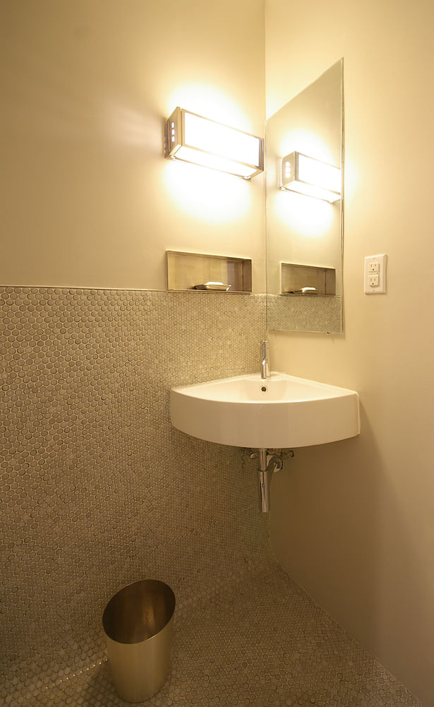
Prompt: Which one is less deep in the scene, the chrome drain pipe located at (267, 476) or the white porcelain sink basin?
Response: the white porcelain sink basin

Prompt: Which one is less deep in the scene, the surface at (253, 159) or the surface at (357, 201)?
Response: the surface at (357, 201)

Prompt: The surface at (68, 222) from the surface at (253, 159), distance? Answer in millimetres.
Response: approx. 616 millimeters

